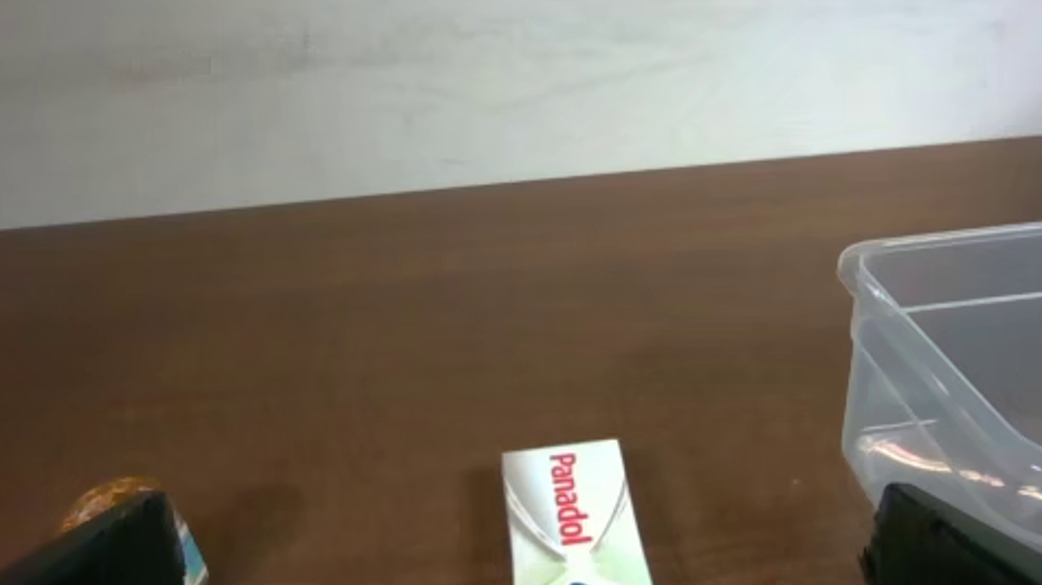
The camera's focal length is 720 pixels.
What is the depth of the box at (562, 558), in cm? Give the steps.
True size ~ 4.6 cm
Edges: (513, 562), (642, 553)
Apparent size = sqrt((642 - 513)**2 + (562 - 553)**2) = 129 px
Distance from the camera = focal length * true size / apparent size = 720 * 4.6 / 129 = 25.7 cm
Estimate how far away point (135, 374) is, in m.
0.41
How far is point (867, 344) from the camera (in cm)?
27.6
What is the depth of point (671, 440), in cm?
33.9
